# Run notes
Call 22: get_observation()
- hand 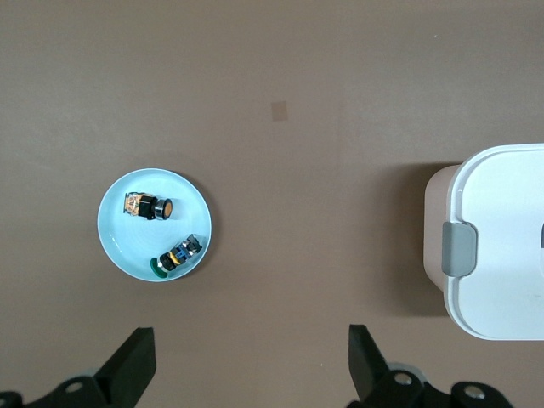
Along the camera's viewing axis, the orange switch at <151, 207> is 51.1 centimetres out.
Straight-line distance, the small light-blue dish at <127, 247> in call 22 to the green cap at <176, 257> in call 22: 9.8 centimetres.
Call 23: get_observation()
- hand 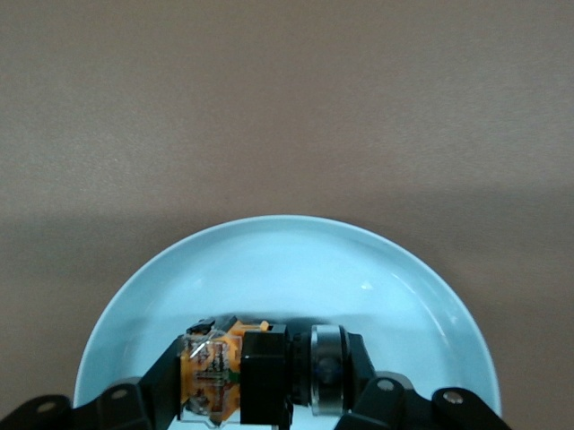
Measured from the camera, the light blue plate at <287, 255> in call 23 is 16.0 centimetres away.
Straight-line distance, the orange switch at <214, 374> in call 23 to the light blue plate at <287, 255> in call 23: 5.8 centimetres.
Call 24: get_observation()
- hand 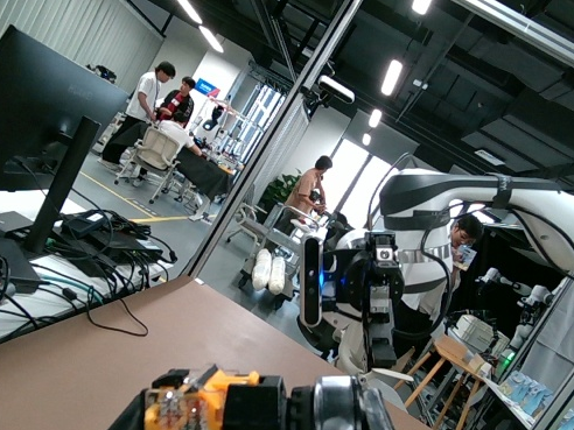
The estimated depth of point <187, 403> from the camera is 13.0 centimetres.
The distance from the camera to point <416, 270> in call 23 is 14.9 centimetres.
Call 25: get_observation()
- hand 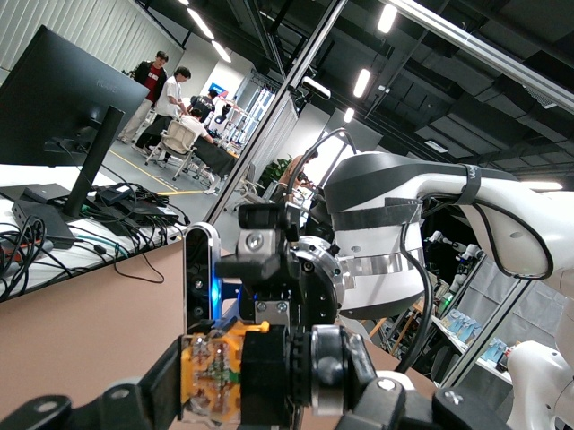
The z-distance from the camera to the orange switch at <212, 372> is 13.2 centimetres.
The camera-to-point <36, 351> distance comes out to 53.8 centimetres.
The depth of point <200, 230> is 17.1 centimetres.
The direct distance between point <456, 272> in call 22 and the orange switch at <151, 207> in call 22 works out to 43.4 centimetres.
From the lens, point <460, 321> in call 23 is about 15.0 centimetres away.
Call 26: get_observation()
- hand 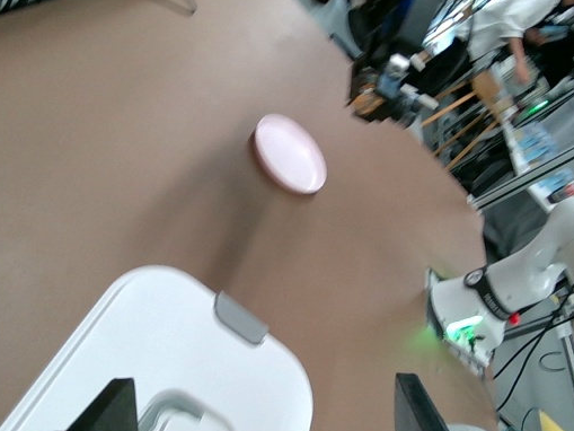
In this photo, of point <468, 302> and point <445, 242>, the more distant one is point <445, 242>.
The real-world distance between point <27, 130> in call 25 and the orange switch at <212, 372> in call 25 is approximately 93.5 centimetres.
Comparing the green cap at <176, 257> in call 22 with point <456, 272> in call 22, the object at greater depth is the green cap at <176, 257> in call 22.
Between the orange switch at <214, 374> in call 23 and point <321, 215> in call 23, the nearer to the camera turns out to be the orange switch at <214, 374> in call 23.
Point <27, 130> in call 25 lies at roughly 81.0 centimetres from the camera.
